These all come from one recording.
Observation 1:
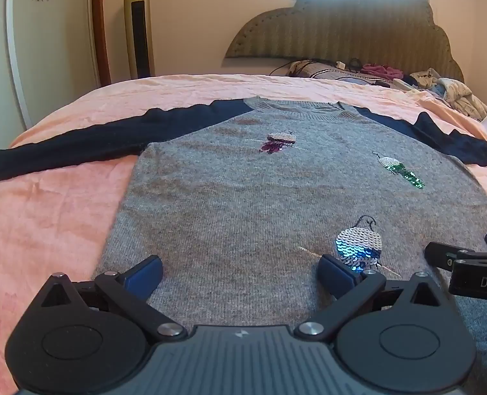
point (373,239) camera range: 0.154m
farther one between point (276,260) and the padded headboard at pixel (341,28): the padded headboard at pixel (341,28)
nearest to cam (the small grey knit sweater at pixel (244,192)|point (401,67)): the small grey knit sweater at pixel (244,192)
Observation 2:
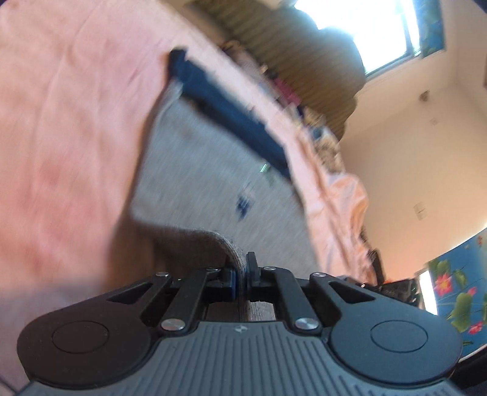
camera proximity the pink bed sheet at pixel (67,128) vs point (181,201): the pink bed sheet at pixel (67,128)
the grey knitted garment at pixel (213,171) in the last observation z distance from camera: 0.307m
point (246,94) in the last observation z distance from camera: 0.638m
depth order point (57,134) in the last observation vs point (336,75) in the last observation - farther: point (336,75) in the last observation
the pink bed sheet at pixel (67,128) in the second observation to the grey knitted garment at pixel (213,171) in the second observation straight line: 0.197m
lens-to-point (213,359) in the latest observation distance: 0.046m
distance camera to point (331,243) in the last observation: 0.612m
